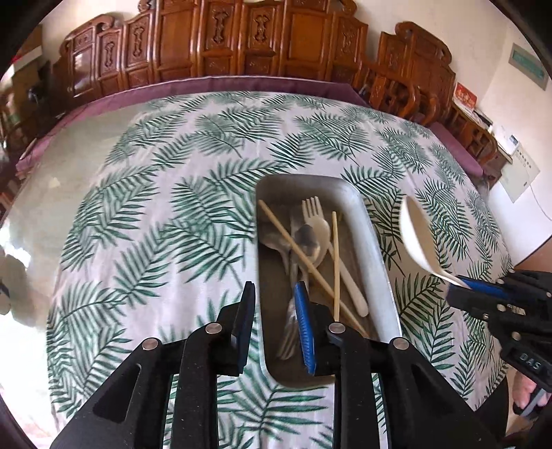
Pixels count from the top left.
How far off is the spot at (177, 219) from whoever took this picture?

It's roughly 25 cm from the lens.

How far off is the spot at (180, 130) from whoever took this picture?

It's roughly 35 cm from the lens.

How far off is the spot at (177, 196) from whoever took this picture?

It's roughly 27 cm from the lens.

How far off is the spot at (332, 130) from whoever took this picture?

It's roughly 41 cm from the lens.

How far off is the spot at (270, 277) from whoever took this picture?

It's roughly 22 cm from the lens.

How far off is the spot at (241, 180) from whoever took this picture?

It's roughly 29 cm from the lens.

